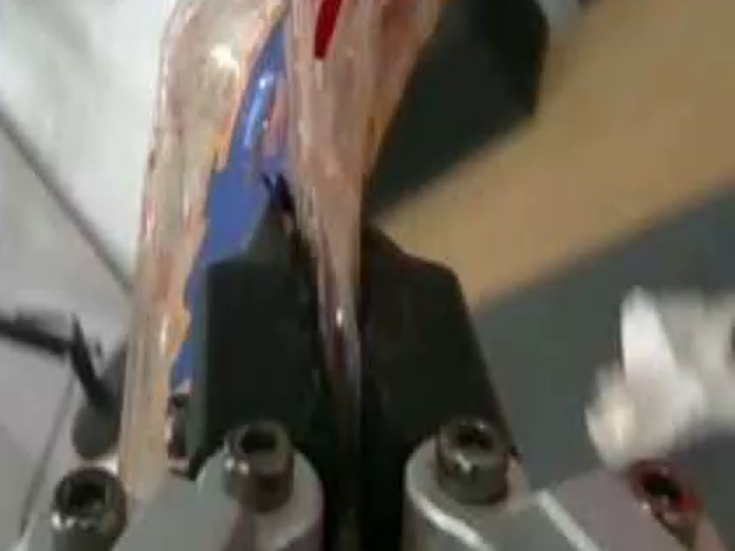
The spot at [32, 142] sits 105.8 centimeters from the camera.
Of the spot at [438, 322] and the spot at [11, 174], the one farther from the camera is the spot at [11, 174].
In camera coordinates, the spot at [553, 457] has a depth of 47.3 centimeters.
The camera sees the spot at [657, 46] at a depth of 65.0 centimeters.
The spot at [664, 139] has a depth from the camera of 57.9 centimeters.
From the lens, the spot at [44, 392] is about 126.9 centimeters away.
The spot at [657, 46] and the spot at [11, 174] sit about 77.6 centimeters from each other.
